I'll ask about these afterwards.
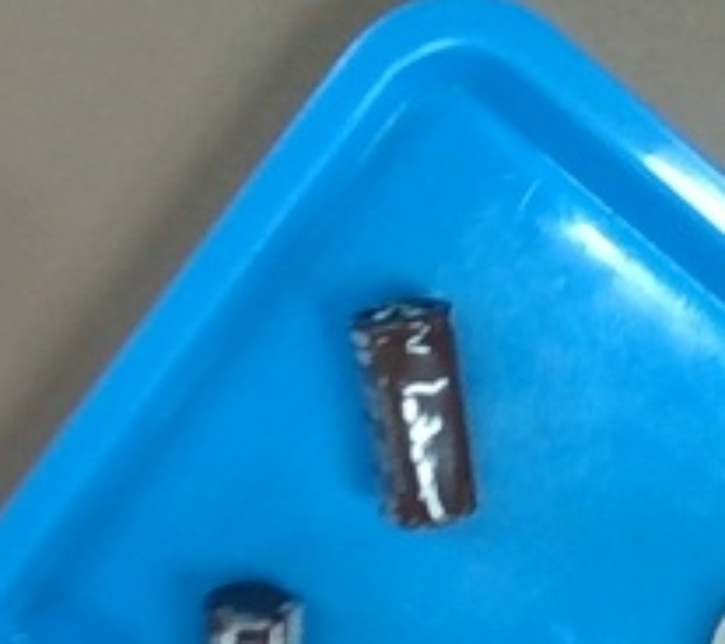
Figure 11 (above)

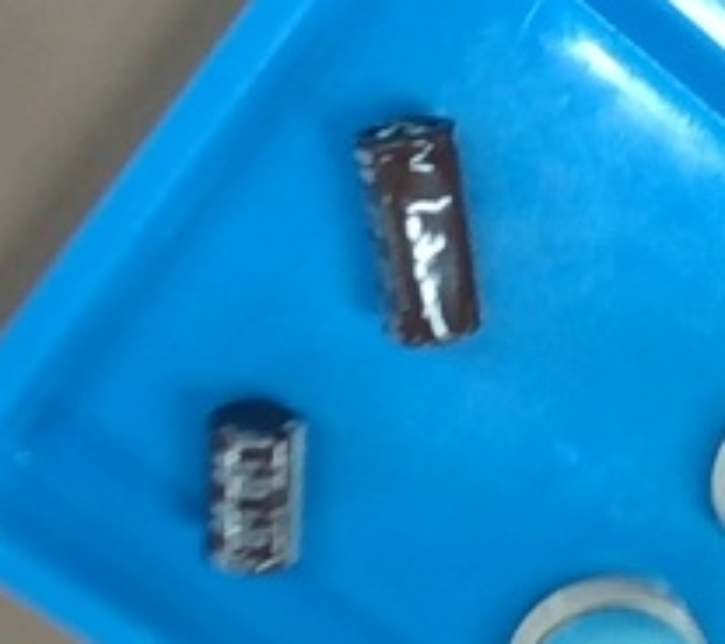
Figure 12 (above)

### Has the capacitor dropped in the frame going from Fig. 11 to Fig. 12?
no

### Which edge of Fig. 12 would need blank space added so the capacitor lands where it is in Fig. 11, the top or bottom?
top

